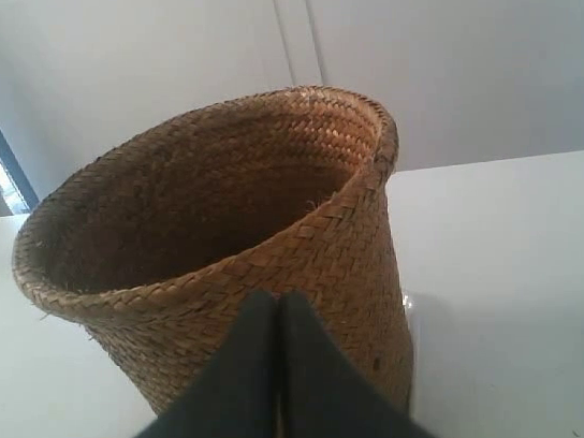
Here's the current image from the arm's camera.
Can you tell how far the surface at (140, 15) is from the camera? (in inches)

Close to 43.9 inches.

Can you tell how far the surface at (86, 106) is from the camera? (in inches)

Close to 50.5 inches.

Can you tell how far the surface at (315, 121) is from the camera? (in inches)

Close to 16.8 inches.

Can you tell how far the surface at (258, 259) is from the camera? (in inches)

Close to 9.8 inches.

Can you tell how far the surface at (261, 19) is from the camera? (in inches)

Close to 41.9 inches.

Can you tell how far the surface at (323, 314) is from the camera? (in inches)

Close to 11.9 inches.

